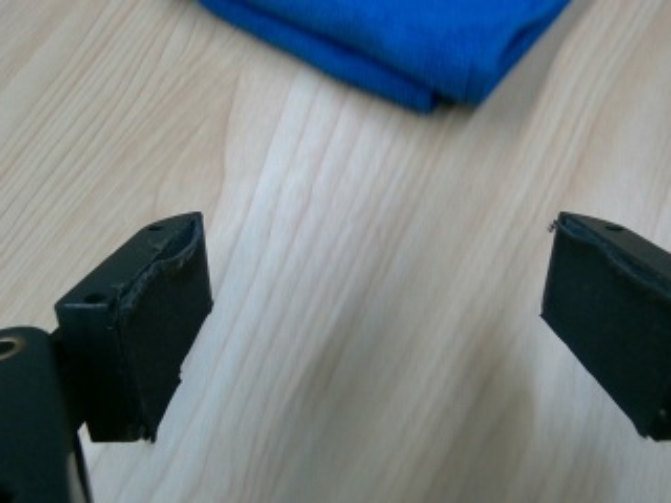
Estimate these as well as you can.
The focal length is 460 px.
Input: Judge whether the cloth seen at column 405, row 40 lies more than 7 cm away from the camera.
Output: yes
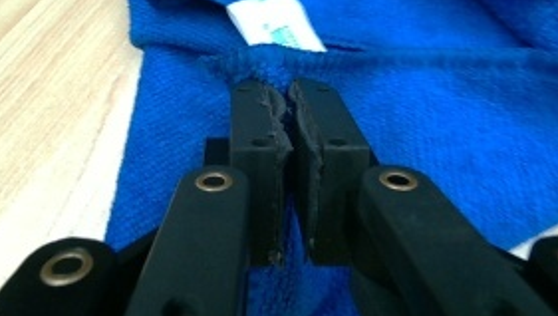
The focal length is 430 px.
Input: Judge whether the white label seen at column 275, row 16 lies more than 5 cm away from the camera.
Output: yes
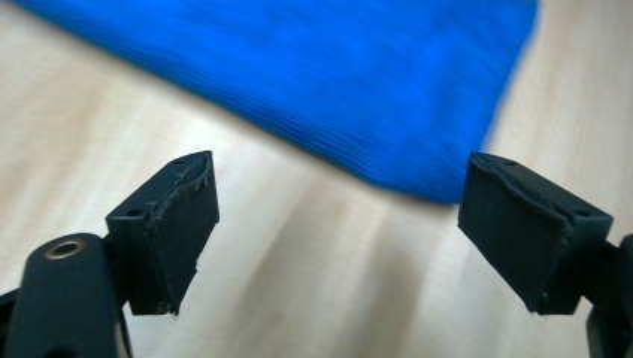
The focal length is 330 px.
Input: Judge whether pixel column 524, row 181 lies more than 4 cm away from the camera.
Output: yes
